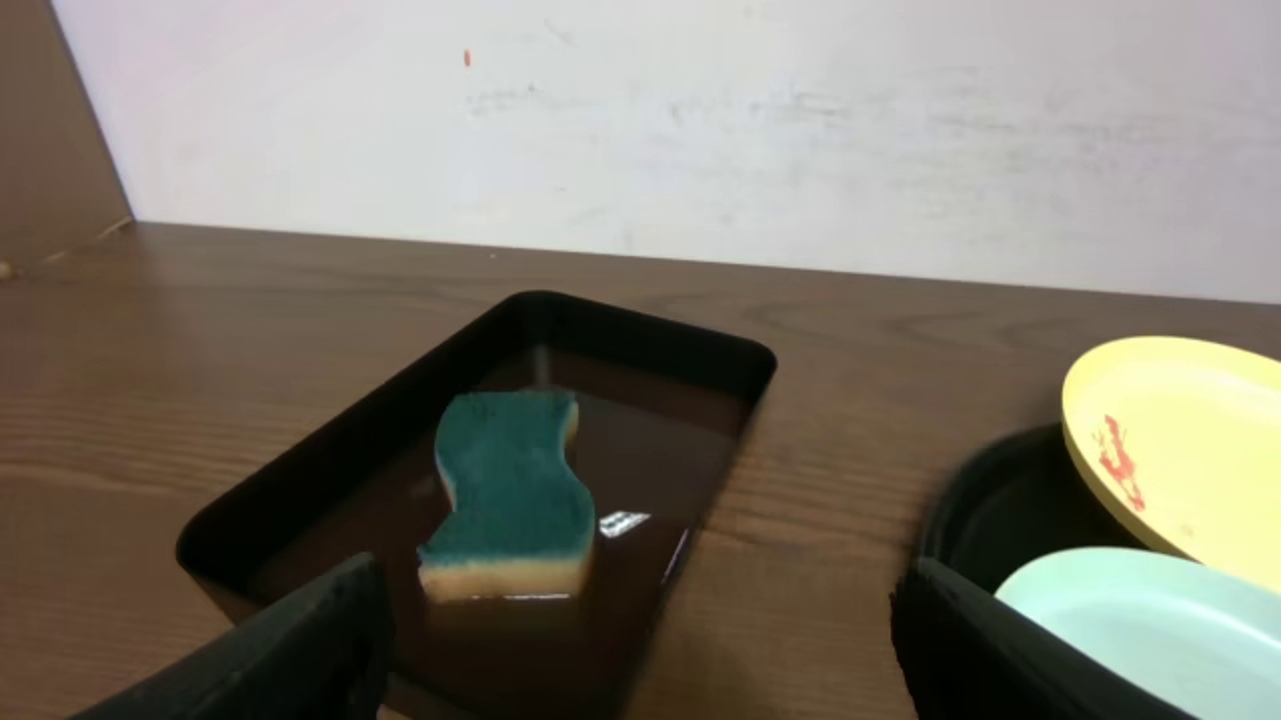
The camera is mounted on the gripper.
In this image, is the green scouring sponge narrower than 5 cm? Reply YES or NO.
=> NO
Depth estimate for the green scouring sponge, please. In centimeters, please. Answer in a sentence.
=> The camera's distance to the green scouring sponge comes out to 27 cm.
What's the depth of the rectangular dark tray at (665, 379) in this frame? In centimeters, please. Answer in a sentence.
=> In camera coordinates, the rectangular dark tray at (665, 379) has a depth of 43 cm.
